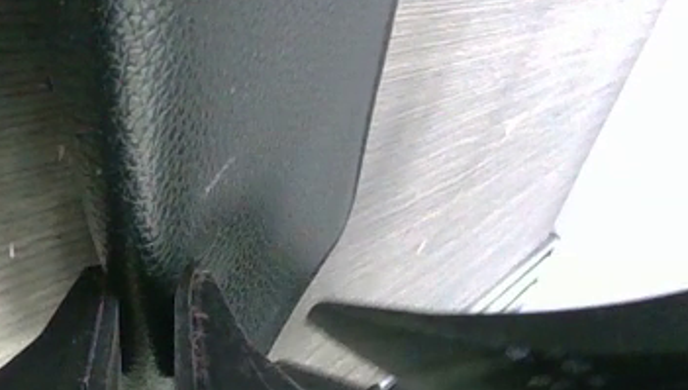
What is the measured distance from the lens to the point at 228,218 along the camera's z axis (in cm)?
15.0

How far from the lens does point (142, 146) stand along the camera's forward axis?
0.12 metres

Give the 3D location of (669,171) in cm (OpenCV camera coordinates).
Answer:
(25.6, -2.0, 75.7)

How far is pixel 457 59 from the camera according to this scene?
33.4 cm

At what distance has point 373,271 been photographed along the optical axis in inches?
14.68

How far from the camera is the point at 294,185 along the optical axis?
0.18 metres

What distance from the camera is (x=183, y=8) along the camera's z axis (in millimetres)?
112

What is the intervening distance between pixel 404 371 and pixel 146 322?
17.6cm

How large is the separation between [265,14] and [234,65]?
10 millimetres

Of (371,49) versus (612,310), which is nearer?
(371,49)

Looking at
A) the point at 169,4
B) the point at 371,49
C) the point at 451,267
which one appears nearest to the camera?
the point at 169,4

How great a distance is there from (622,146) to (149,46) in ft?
2.31

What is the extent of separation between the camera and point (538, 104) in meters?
0.49

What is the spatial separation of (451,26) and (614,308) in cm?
10.7

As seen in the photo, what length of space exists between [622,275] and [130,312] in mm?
714

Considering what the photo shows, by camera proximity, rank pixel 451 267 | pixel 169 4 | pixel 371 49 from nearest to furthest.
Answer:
pixel 169 4
pixel 371 49
pixel 451 267

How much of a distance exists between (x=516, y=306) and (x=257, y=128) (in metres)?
0.69

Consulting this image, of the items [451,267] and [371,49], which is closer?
[371,49]

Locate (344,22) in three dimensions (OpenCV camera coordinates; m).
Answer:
(-0.001, -0.034, 0.170)

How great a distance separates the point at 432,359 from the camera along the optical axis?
29.3 cm

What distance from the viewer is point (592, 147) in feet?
2.54

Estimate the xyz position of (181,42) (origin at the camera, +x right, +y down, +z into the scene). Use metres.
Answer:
(-0.022, -0.021, 0.115)
